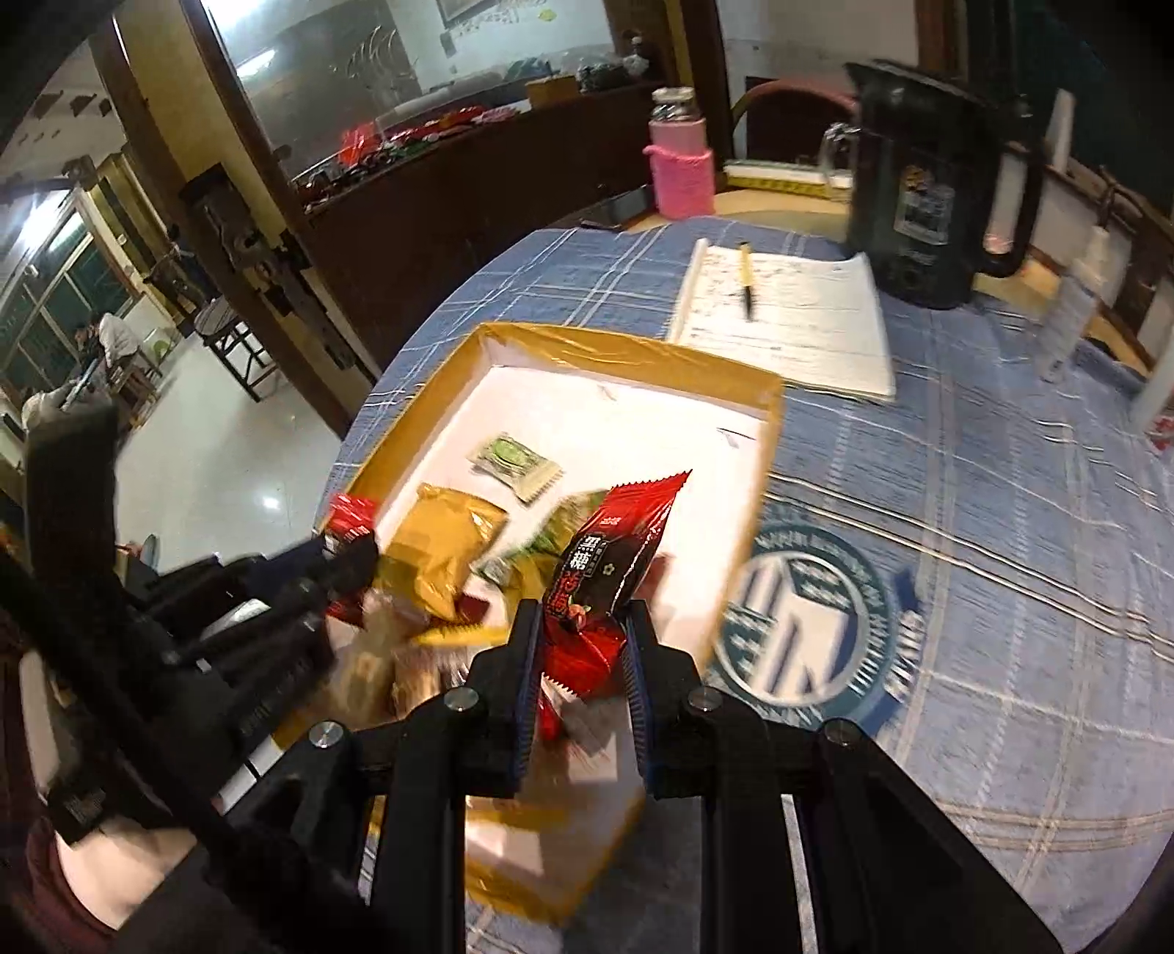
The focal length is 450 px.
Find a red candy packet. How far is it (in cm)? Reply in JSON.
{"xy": [605, 561], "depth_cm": 11.2}
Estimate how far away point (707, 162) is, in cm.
44.3
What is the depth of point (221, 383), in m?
2.193
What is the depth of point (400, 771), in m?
0.059
